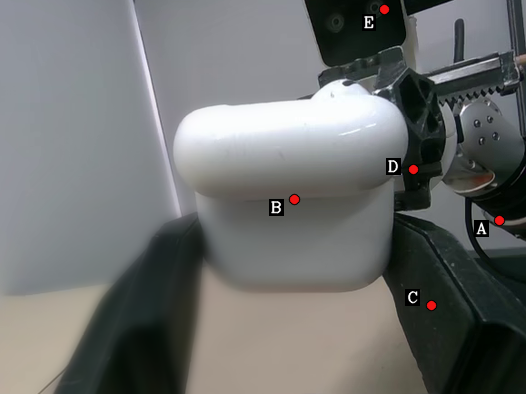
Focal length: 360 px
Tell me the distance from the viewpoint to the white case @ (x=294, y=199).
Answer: 0.083 metres
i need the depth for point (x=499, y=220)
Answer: 0.286 metres
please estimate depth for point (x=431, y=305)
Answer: 0.069 metres
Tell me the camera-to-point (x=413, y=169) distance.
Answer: 0.123 metres
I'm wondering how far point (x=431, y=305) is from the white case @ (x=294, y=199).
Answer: 0.036 metres
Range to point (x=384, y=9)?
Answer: 0.158 metres
